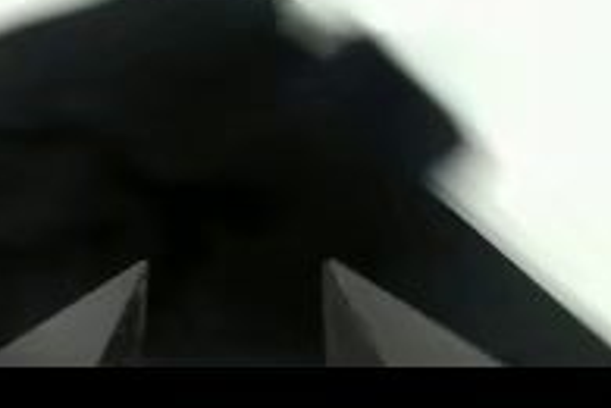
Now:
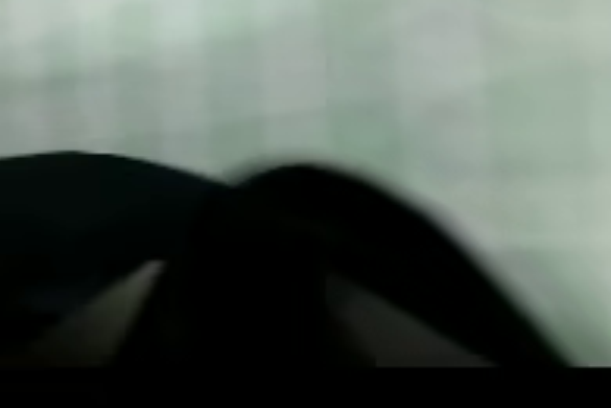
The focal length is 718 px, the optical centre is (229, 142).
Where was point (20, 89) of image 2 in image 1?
out of view
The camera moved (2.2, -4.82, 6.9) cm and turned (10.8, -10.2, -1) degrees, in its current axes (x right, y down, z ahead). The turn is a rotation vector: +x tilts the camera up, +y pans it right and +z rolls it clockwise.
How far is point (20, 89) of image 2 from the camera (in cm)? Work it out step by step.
Match in image 1: out of view, so can't triangulate
Estimated depth ≈ 53.4 cm
